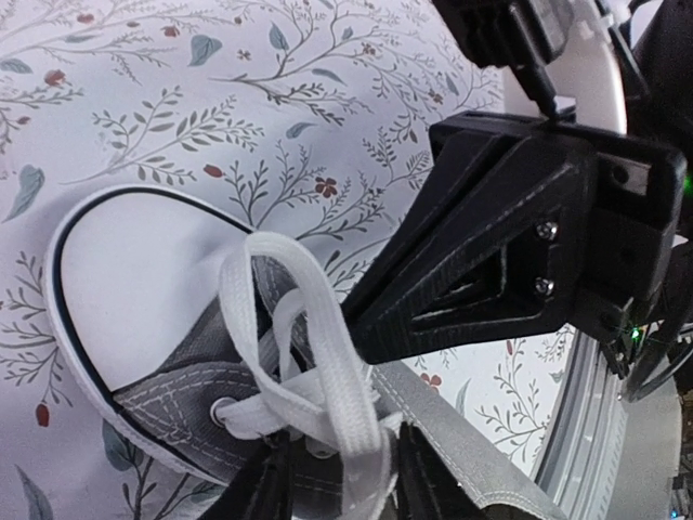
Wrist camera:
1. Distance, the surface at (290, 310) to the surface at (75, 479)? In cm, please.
The distance is about 10.3 centimetres.
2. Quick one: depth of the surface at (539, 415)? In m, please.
The depth is 0.233 metres.
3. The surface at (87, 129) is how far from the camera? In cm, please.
It's 13.5 centimetres away.
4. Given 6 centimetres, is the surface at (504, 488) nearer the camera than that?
no
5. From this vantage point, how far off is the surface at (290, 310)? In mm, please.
About 103 millimetres from the camera.
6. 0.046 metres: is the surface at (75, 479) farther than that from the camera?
yes
